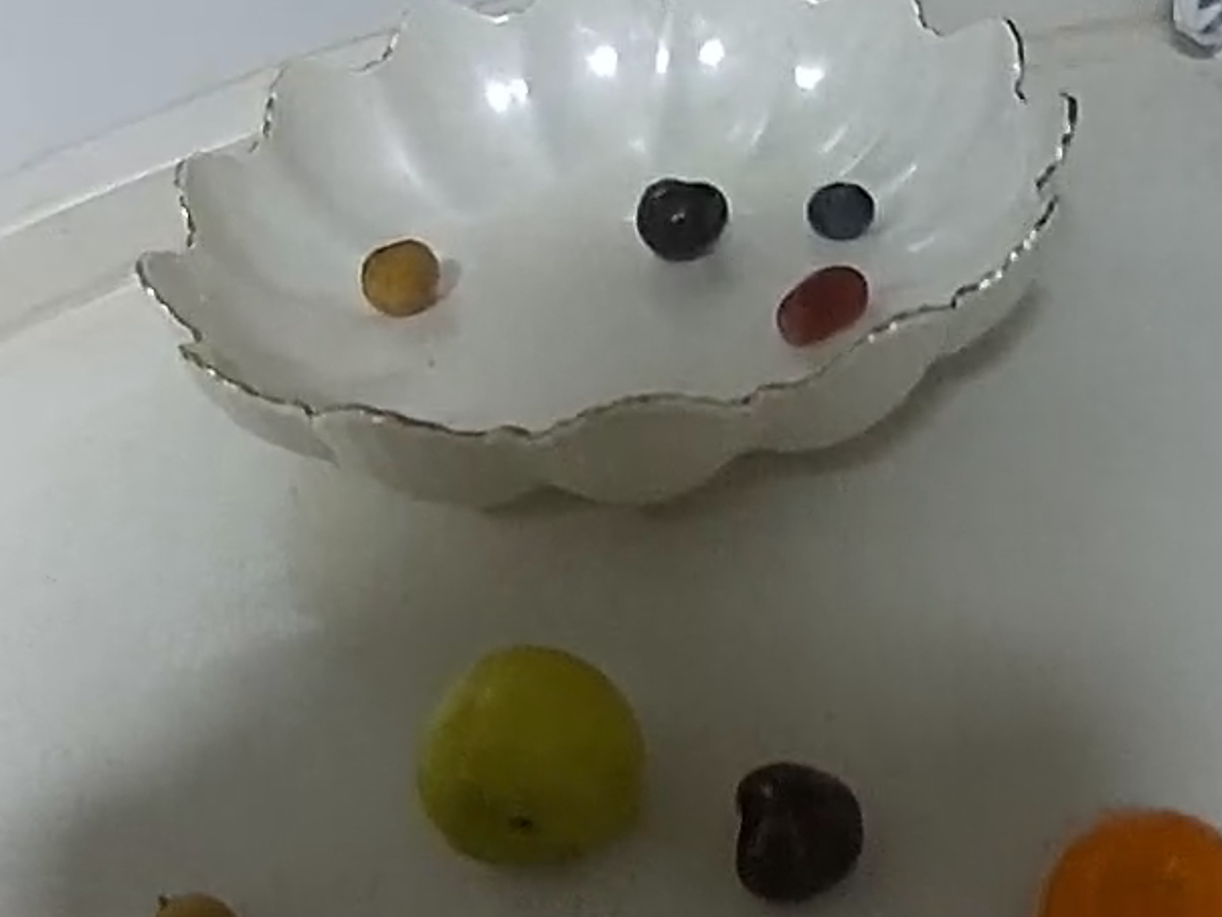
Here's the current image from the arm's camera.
Out of the dark cherry located at 798,818 and the white scalloped bowl located at 573,361, the one further from the camera is the white scalloped bowl.
